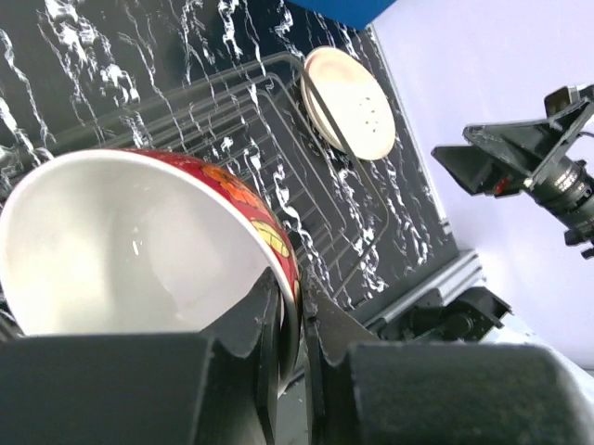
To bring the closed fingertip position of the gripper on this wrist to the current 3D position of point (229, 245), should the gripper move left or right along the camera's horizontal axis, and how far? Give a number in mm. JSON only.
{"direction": "left", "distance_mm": 30}

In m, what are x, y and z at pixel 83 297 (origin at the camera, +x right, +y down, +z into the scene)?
(-0.096, 0.032, 0.160)

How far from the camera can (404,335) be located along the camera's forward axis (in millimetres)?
606

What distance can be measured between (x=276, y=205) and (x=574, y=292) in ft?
2.145

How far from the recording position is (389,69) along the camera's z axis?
798 millimetres

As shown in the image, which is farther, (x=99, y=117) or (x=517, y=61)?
(x=517, y=61)

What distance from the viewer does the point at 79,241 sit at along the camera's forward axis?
157 millimetres

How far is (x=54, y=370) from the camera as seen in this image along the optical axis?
0.032m

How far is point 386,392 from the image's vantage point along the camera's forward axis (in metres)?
0.037

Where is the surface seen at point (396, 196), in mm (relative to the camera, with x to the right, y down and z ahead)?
(191, -58, 702)

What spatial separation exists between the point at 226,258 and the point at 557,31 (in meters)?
0.768

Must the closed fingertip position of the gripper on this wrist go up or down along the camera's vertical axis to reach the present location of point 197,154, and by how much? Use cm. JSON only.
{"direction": "up", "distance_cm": 10.9}

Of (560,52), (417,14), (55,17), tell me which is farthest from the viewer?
(417,14)

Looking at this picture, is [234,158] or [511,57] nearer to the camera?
[234,158]

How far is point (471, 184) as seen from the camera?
0.463 metres

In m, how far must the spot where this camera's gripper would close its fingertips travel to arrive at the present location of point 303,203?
0.402

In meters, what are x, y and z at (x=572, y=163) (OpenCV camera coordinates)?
(0.302, -0.069, 0.395)

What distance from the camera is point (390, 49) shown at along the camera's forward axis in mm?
859

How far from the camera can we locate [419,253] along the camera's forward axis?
70.9cm

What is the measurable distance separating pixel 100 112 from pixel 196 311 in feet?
1.036

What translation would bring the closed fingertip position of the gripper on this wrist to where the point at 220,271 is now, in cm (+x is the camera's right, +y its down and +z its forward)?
(-3.6, 0.3, 2.6)

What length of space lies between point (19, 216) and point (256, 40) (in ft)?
1.702

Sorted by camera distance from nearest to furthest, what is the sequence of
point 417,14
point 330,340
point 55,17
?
point 330,340 < point 55,17 < point 417,14

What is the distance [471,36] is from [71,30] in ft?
2.344

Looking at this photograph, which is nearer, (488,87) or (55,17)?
(55,17)

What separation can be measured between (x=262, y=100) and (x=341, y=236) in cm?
24.3

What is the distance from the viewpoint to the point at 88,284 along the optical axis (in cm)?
16.2
